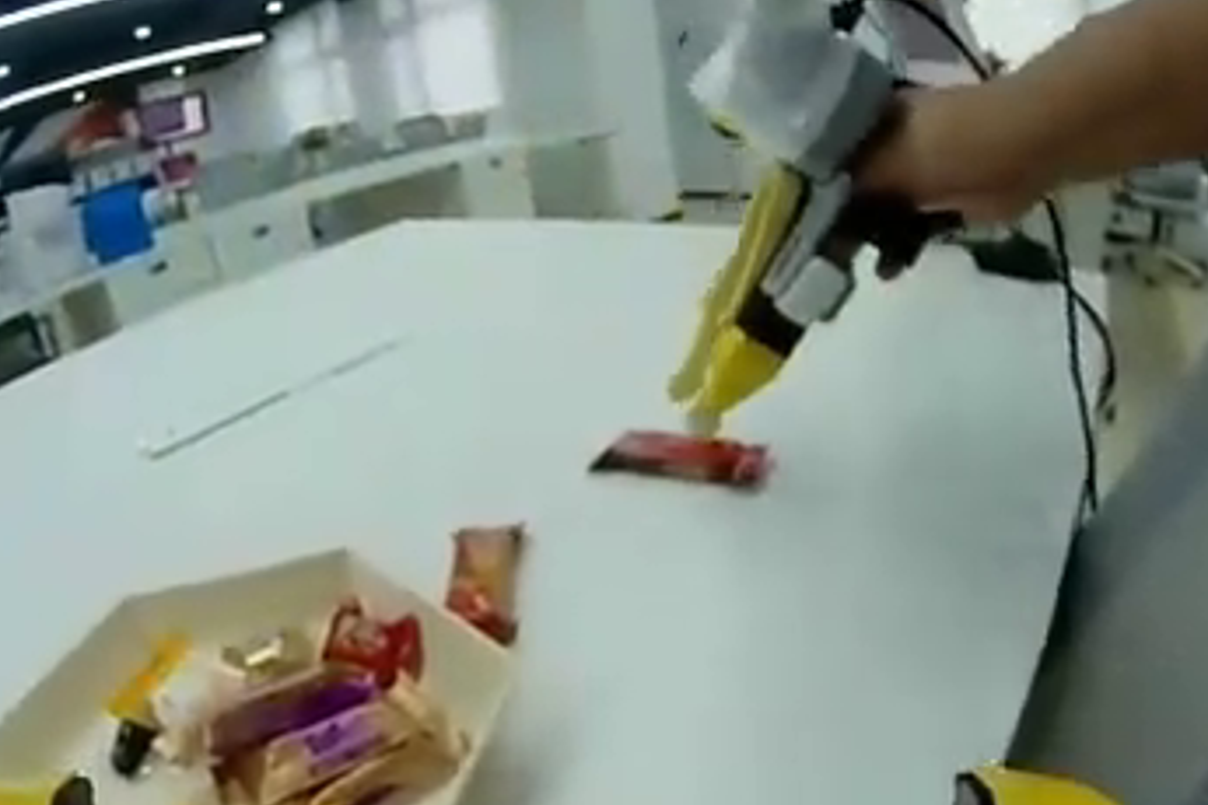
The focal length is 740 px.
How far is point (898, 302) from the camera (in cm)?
58.8
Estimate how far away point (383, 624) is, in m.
0.29
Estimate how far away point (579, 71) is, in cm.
385.8
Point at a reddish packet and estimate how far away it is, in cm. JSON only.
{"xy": [642, 453], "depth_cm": 40.2}
